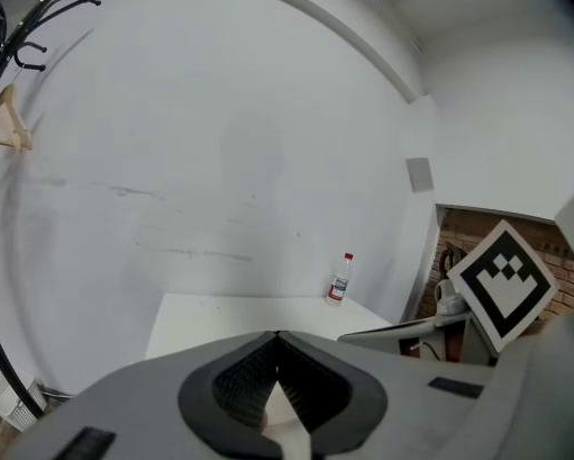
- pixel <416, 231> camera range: 97.6 cm
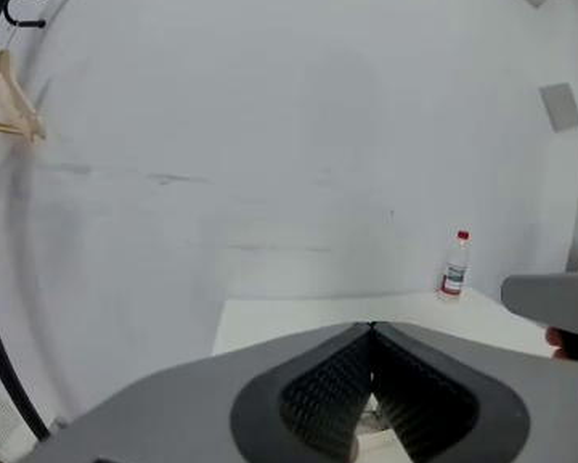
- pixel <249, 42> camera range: 52.7 cm
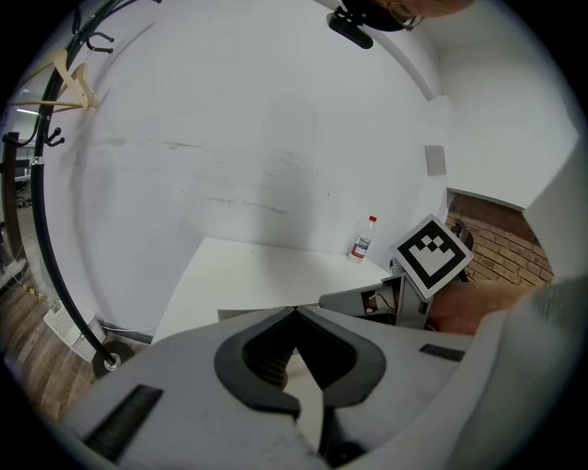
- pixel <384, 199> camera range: 68.2 cm
